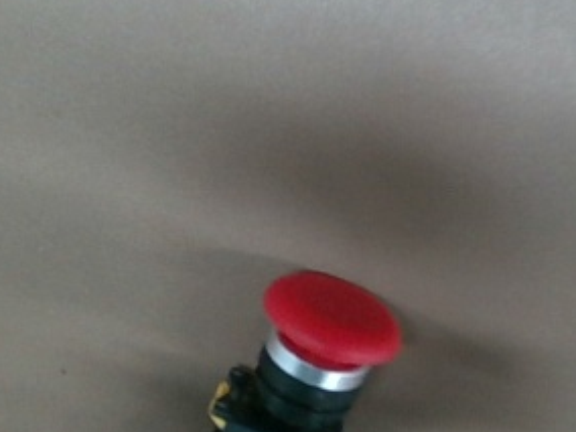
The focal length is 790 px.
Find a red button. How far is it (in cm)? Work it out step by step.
Pixel: (335, 323)
Edges: (266, 290), (393, 354)
Span in pixels = √((393 − 266)² + (354 − 290)²) = 142 px
Actual span ≈ 3.8 cm
Distance from the camera = focal length × actual span ÷ span in pixels = 790 × 3.8 ÷ 142 = 21.1 cm
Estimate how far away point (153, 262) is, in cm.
23.0
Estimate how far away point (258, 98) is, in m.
0.215
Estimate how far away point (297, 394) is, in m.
0.209
